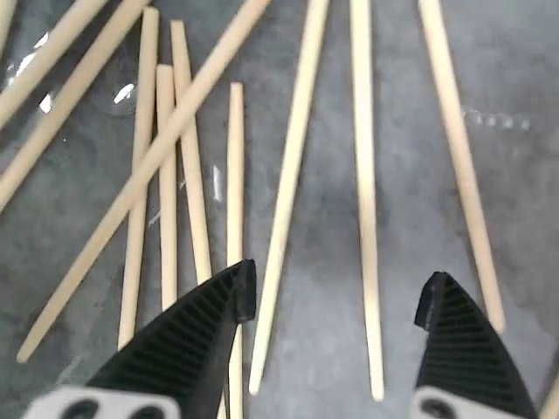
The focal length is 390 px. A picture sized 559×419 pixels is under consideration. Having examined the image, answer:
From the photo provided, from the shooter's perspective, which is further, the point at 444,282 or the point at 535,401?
the point at 535,401

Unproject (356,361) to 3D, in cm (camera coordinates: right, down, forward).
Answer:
(3.0, 6.6, 17.2)

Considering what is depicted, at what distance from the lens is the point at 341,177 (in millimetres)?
144

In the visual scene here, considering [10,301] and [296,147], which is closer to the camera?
[296,147]

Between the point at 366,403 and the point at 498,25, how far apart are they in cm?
16.0

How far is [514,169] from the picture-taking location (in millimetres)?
144

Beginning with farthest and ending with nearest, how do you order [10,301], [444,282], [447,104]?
[10,301] → [447,104] → [444,282]

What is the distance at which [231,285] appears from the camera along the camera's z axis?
4.62 inches

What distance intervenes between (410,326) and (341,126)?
0.294 feet

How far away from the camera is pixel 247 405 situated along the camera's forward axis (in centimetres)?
17.9

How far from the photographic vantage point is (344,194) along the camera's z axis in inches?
5.76

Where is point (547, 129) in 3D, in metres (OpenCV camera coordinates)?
(0.092, -0.028, 0.140)

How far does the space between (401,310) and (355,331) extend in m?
0.021

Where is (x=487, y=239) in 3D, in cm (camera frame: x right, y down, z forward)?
(7.7, 1.1, 15.4)

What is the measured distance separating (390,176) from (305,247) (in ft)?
0.137

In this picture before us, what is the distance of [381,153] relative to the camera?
141 mm

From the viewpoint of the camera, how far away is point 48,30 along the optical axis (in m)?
0.126

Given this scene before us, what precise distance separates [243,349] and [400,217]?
0.086m

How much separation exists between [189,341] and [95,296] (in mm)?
84

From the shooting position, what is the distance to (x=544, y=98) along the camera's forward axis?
5.35 inches

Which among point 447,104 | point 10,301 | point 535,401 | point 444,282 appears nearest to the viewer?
point 444,282

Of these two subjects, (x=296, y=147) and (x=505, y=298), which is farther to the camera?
(x=505, y=298)

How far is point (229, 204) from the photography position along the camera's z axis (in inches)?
5.64
